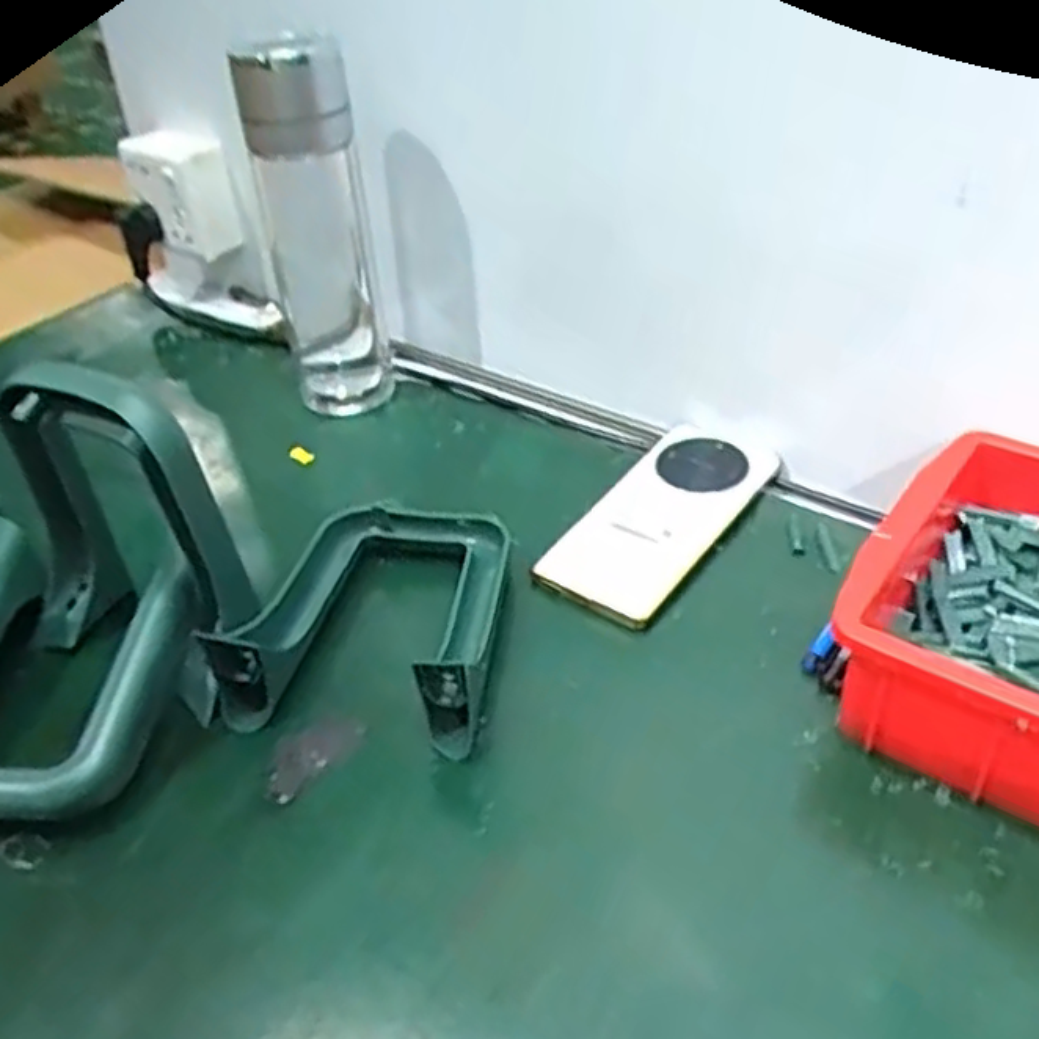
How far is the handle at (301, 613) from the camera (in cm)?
51.1
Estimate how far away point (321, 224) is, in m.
0.613
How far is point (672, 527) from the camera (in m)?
0.559
